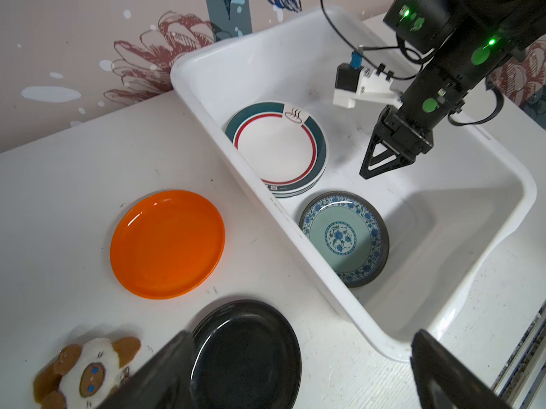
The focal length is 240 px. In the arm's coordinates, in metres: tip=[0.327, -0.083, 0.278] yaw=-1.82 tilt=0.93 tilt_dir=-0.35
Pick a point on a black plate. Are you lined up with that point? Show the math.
Black plate: at (245, 378)
Spot straight below the gripper: (274, 335)
Gap right in the image ≈ -0.035 m
Gap up in the image ≈ -0.045 m
Image right, in the arm's axes = (cos(yaw), sin(yaw)) = (cos(-1.82), sin(-1.82)) = (-0.247, -0.969)
Image up, in the arm's axes = (-sin(yaw), cos(yaw)) = (0.969, -0.247)
Move = gap right × image right + gap up × image up = -0.035 × (-0.247, -0.969) + (-0.045) × (0.969, -0.247) = (-0.035, 0.045) m
New position = tip + move = (0.327, -0.083) + (-0.035, 0.045) = (0.292, -0.038) m
Distance to move = √((-0.035)² + 0.045²) = 0.057 m
Lined up (within 0.02 m)? 0.057 ≥ 0.02, so no
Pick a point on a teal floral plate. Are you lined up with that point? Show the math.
Teal floral plate: at (341, 223)
Spot straight below the gripper: (274, 335)
Gap right in the image ≈ 0.109 m
Gap up in the image ≈ 0.160 m
Image right, in the arm's axes = (cos(yaw), sin(yaw)) = (cos(-1.82), sin(-1.82)) = (-0.247, -0.969)
Image up, in the arm's axes = (-sin(yaw), cos(yaw)) = (0.969, -0.247)
Move = gap right × image right + gap up × image up = 0.109 × (-0.247, -0.969) + 0.160 × (0.969, -0.247) = (0.128, -0.145) m
New position = tip + move = (0.327, -0.083) + (0.128, -0.145) = (0.455, -0.228) m
Distance to move = √(0.128² + (-0.145)²) = 0.193 m
Lined up (within 0.02 m)? 0.193 ≥ 0.02, so no
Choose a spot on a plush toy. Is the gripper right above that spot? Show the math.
Plush toy: at (88, 371)
Spot straight below the gripper: (274, 335)
Gap right in the image ≈ -0.204 m
Gap up in the image ≈ -0.029 m
Image right, in the arm's axes = (cos(yaw), sin(yaw)) = (cos(-1.82), sin(-1.82)) = (-0.247, -0.969)
Image up, in the arm's axes = (-sin(yaw), cos(yaw)) = (0.969, -0.247)
Move = gap right × image right + gap up × image up = -0.204 × (-0.247, -0.969) + (-0.029) × (0.969, -0.247) = (0.022, 0.205) m
New position = tip + move = (0.327, -0.083) + (0.022, 0.205) = (0.349, 0.122) m
Distance to move = √(0.022² + 0.205²) = 0.206 m
Lined up (within 0.02 m)? 0.206 ≥ 0.02, so no
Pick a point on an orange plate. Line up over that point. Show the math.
Orange plate: at (167, 242)
Spot straight below the gripper: (274, 335)
Gap right in the image ≈ -0.162 m
Gap up in the image ≈ 0.119 m
Image right, in the arm's axes = (cos(yaw), sin(yaw)) = (cos(-1.82), sin(-1.82)) = (-0.247, -0.969)
Image up, in the arm's axes = (-sin(yaw), cos(yaw)) = (0.969, -0.247)
Move = gap right × image right + gap up × image up = -0.162 × (-0.247, -0.969) + 0.119 × (0.969, -0.247) = (0.155, 0.128) m
New position = tip + move = (0.327, -0.083) + (0.155, 0.128) = (0.482, 0.045) m
Distance to move = √(0.155² + 0.128²) = 0.201 m
Lined up before the move (within 0.02 m)? 0.201 ≥ 0.02, so no
